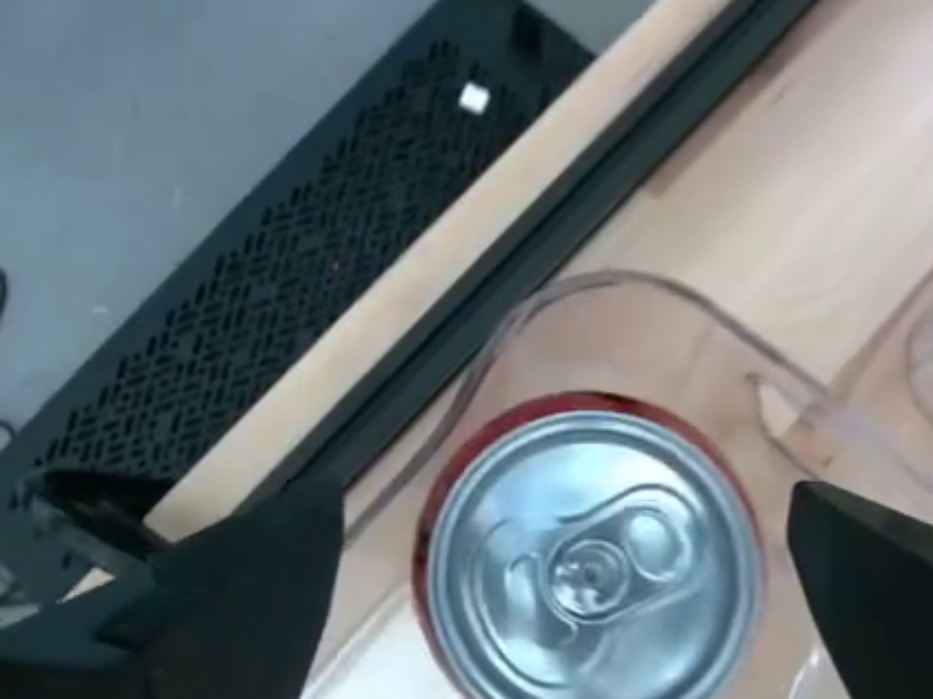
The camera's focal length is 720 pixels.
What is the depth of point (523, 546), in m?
0.11
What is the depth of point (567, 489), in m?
0.11
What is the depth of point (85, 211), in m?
1.06
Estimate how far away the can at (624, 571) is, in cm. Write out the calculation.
Physical size ≈ 5.4 cm
Edge pixels: (414, 571), (763, 571)
Apparent size = 763 - 414 = 349 px
Distance from the camera = focal length × physical size / apparent size = 720 × 5.4 / 349 = 11.1 cm
